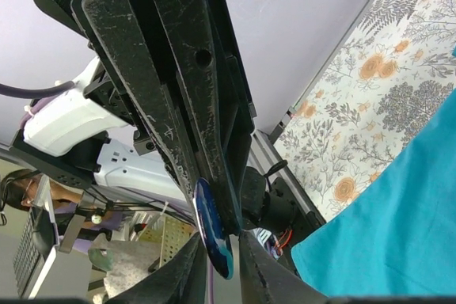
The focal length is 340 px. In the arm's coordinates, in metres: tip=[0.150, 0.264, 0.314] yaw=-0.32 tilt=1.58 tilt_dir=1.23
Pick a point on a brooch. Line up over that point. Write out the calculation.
Brooch: pixel (211, 233)
Where the gripper would land: (222, 236)
Offset right in the image: about 0.012 m, ignoring height (the point only appears left of the landing spot because of the viewpoint)
Offset up in the image: about -0.010 m
Image right, in the arm's axes = (cos(yaw), sin(yaw)) = (cos(-0.32), sin(-0.32)) = (0.949, -0.315)
Image up, in the arm's axes = (-sin(yaw), cos(yaw)) = (0.315, 0.949)
Move = offset right * image right + offset up * image up = 0.012 * (0.949, -0.315) + (-0.010) * (0.315, 0.949) = (0.008, -0.013) m
New position = tip + move = (0.150, 0.264) + (0.008, -0.013) = (0.158, 0.251) m
Length of the move = sqrt(0.008^2 + (-0.013)^2) = 0.015 m
Lined up already (within 0.02 m)? 0.015 < 0.02, so yes
